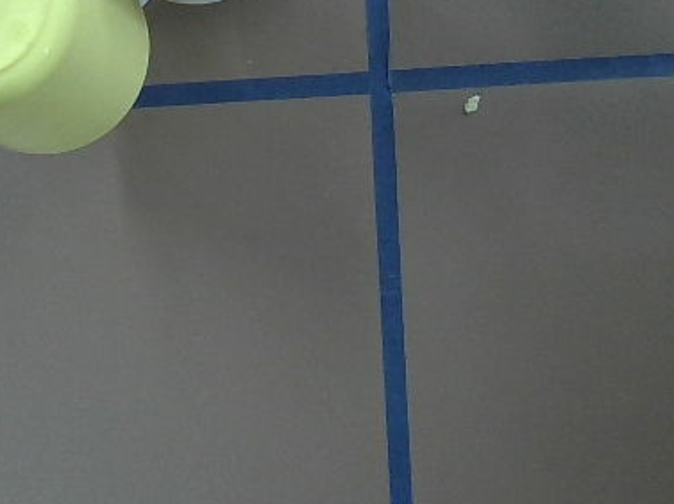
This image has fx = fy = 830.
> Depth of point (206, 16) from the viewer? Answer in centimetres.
About 36.1 centimetres.
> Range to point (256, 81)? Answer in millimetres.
Somewhere near 364 millimetres.
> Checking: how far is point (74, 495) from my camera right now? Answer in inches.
Its depth is about 14.6 inches.
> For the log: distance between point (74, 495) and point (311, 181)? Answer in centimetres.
My estimate is 17.9 centimetres.
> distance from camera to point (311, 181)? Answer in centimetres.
It's roughly 36.8 centimetres from the lens.
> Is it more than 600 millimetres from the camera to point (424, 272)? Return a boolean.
false
